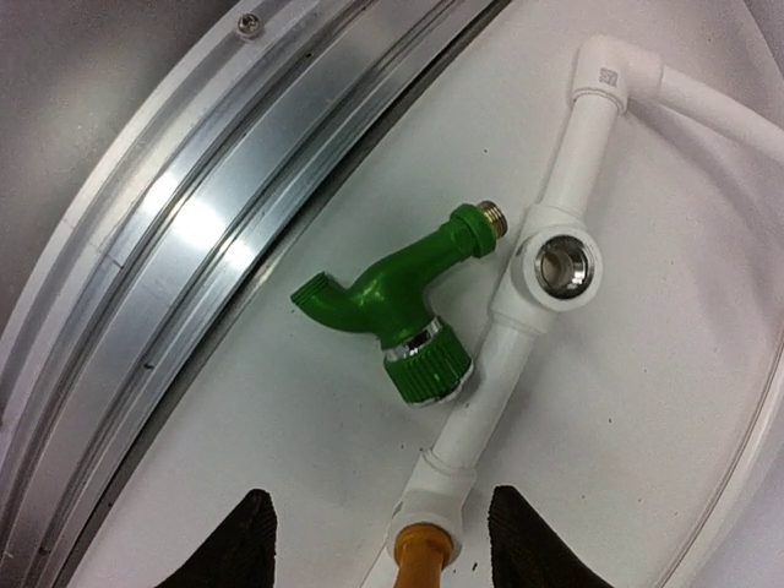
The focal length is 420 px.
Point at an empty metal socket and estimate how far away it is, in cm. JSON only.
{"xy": [564, 266], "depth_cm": 17.3}
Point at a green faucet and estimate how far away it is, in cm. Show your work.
Location: (392, 294)
Endpoints: (395, 253), (458, 386)
Span in the image = sqrt((458 - 395)^2 + (386 - 253)^2) = 147 px
True span: about 6.7 cm
Depth = focal length * true span / span in the image = 420 * 6.7 / 147 = 19.1 cm
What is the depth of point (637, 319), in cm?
26.0
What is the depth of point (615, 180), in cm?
23.6
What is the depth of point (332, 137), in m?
0.182
